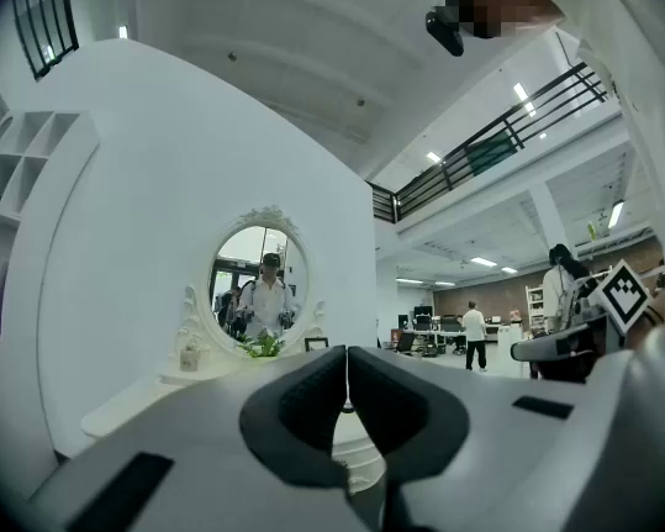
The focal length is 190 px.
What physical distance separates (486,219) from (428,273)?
108.20 inches

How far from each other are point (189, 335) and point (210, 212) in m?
0.564

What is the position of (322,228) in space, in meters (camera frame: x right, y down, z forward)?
(-0.059, -0.217, 1.075)

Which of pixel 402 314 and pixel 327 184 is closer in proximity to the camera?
pixel 327 184

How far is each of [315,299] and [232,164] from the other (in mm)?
879

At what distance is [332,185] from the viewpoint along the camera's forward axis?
120.3 centimetres

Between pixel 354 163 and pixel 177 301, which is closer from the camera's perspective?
pixel 177 301

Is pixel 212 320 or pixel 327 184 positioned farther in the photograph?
pixel 327 184

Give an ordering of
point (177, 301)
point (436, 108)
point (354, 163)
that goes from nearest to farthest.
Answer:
point (177, 301)
point (436, 108)
point (354, 163)

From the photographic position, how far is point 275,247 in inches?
37.44

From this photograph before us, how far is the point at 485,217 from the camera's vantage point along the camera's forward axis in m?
2.347

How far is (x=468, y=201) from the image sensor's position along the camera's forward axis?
7.604 ft

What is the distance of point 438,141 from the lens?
3502mm

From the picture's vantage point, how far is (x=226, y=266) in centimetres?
82.5

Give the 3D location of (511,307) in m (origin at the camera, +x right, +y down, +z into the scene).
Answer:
(5.631, 1.460, 4.406)

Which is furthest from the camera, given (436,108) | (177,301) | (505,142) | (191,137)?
(436,108)

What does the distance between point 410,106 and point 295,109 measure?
108.07 inches

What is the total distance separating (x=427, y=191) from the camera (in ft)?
10.387

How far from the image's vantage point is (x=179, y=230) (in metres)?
0.721

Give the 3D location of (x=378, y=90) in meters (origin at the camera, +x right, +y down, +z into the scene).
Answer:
(0.970, -3.922, 3.070)

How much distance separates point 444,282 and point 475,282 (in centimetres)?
128.6

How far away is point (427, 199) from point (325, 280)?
3.036 metres

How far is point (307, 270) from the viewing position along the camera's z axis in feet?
3.161
